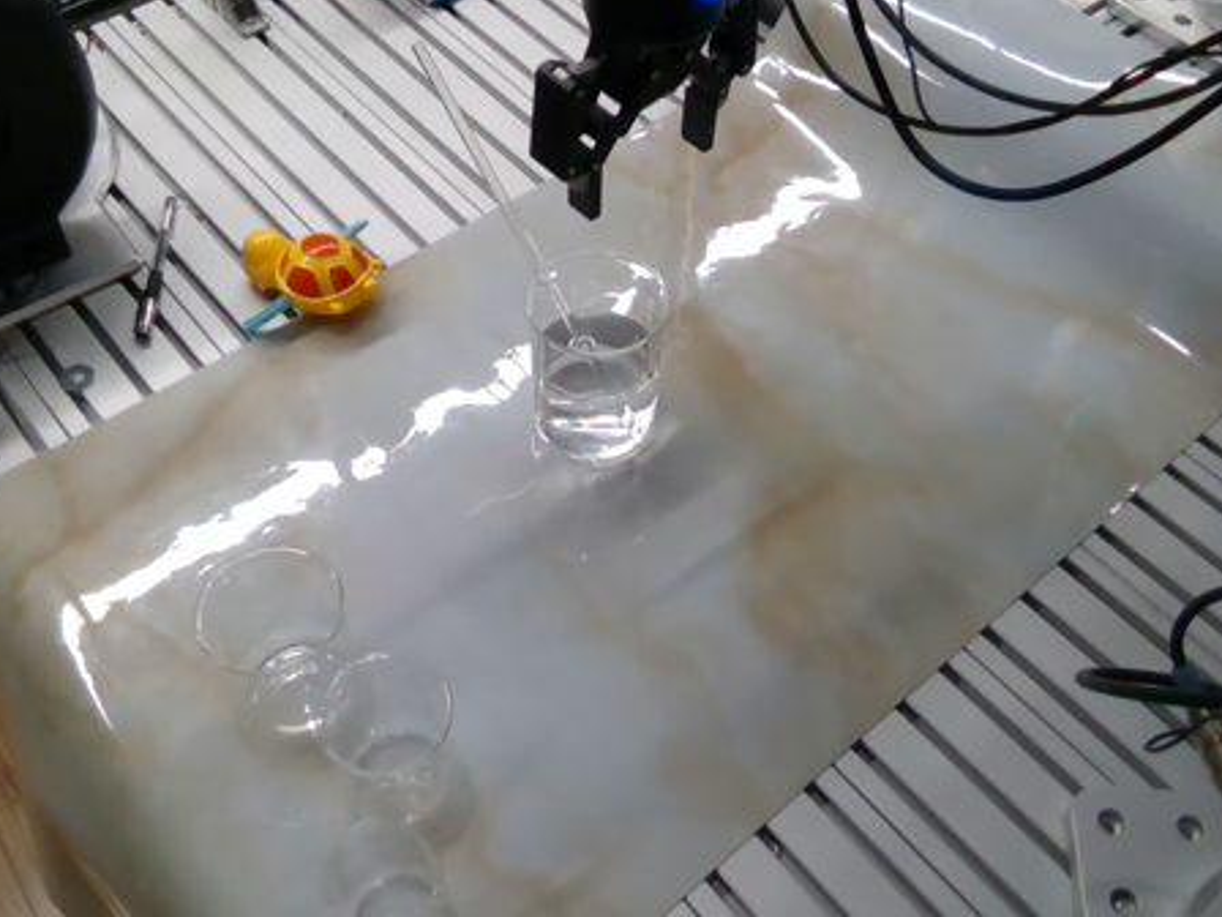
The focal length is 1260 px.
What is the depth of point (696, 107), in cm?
74.3
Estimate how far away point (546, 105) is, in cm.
65.3
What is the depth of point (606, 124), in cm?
67.2
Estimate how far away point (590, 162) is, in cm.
68.2
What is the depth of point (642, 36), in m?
0.629
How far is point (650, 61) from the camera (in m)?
0.658
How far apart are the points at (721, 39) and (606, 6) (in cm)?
12.3
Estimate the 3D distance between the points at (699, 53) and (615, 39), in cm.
6.0
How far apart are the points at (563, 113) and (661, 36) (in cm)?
6.2
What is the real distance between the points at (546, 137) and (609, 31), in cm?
6.9
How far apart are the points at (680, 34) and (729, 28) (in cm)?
9.1
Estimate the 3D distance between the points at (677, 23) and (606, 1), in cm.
3.7
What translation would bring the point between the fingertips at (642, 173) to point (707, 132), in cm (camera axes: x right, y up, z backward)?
3.9, 2.5, -0.3
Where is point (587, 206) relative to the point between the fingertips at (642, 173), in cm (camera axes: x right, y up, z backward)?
-3.2, -2.4, 3.0
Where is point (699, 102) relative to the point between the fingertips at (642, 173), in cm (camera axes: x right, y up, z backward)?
3.3, 4.0, 0.6
